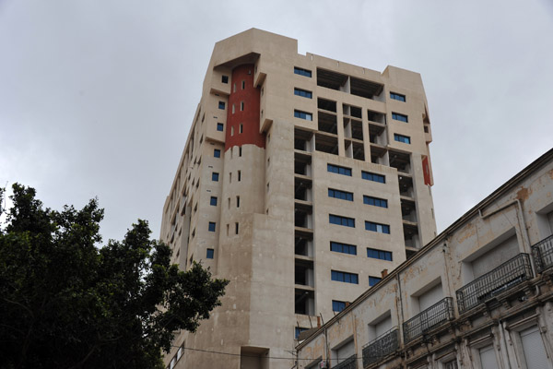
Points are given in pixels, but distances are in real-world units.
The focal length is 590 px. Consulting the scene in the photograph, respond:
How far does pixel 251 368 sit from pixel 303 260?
494 inches

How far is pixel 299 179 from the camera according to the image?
223 feet

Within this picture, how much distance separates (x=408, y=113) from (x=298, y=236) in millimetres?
24506

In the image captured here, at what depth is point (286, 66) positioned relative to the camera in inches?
2899

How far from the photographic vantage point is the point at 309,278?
63.0 meters

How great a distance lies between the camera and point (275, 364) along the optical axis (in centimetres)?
5612

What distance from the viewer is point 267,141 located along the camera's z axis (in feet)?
234

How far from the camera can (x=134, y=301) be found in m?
28.9

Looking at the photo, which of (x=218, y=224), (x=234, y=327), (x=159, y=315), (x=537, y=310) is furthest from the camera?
(x=218, y=224)

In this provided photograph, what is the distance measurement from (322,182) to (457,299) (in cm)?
4293

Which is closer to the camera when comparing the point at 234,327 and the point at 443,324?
the point at 443,324

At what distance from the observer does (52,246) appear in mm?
25516

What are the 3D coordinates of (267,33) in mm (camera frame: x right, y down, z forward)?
(-1130, -19447, 75500)

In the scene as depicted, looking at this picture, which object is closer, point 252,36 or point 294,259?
point 294,259

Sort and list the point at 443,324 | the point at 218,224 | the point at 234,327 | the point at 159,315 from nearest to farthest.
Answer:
the point at 443,324 < the point at 159,315 < the point at 234,327 < the point at 218,224

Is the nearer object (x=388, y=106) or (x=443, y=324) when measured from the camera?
(x=443, y=324)

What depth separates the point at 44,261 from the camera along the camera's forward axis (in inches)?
977

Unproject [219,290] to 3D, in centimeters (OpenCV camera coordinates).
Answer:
(-310, 577, 3200)

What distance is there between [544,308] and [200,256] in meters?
49.3

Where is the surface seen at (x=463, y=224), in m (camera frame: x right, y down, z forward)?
(8.21, 1.76, 25.75)

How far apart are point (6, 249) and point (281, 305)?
126ft

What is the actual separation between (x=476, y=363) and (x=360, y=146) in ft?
171

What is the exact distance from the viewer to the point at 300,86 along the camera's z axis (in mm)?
72812
